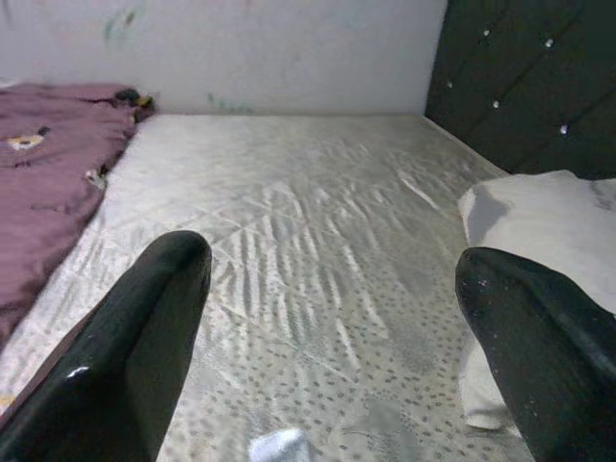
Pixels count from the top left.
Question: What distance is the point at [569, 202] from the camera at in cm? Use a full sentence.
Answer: Relative to the camera, the point at [569, 202] sits at a depth of 64.8 centimeters.

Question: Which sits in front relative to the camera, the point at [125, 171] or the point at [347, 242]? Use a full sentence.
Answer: In the depth comparison of the point at [125, 171] and the point at [347, 242], the closer one is the point at [347, 242].

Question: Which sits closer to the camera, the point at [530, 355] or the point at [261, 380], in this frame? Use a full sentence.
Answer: Depth-wise, of the point at [530, 355] and the point at [261, 380], the nearer is the point at [530, 355].

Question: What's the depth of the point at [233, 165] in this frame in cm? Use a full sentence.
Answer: The camera sees the point at [233, 165] at a depth of 108.4 centimeters.

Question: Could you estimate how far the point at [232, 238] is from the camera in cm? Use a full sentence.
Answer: The point at [232, 238] appears at a camera distance of 78.9 centimeters.

